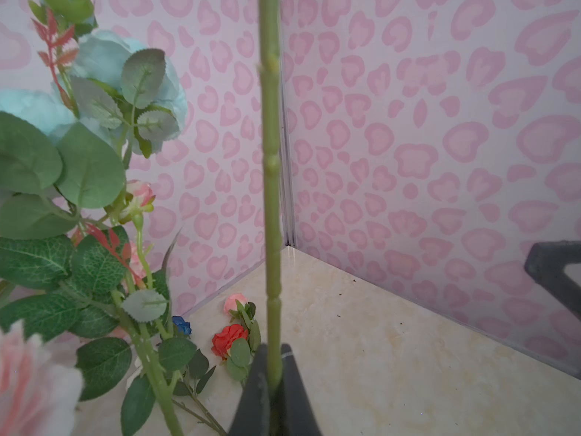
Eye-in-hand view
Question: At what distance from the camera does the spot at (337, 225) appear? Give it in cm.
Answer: About 78.7 cm.

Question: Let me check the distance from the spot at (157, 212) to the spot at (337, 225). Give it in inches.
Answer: About 20.0 in.

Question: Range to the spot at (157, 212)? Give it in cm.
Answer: About 55.6 cm.

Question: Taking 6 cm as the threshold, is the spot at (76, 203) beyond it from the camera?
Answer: Yep.

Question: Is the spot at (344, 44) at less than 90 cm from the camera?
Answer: Yep.

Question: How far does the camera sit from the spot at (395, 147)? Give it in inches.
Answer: About 23.5 in.

